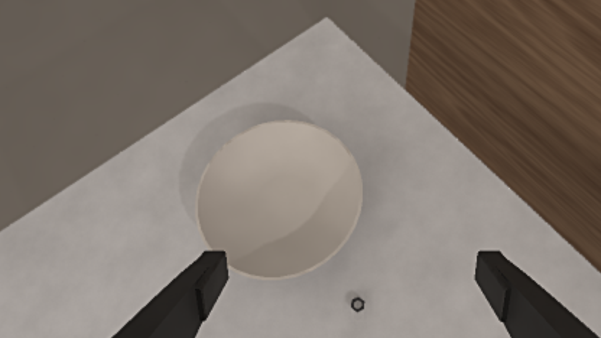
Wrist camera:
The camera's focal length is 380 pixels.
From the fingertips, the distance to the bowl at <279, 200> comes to 0.287 metres.
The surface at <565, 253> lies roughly 0.325 metres from the fingertips.
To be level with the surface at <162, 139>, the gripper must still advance 0.336 metres.
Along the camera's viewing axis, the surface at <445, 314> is 0.372 metres out.
